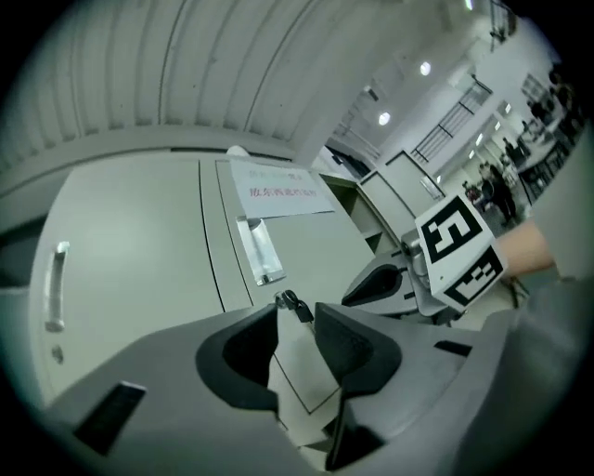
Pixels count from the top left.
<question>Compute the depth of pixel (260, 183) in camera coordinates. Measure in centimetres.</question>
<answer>about 26.3 cm</answer>
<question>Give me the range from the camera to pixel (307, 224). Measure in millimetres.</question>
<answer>about 261 mm</answer>
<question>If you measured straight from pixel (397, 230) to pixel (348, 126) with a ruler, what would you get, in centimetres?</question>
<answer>about 493.0 cm</answer>
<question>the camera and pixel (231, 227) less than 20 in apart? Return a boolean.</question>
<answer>true</answer>
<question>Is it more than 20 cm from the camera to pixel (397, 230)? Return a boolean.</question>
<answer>true</answer>
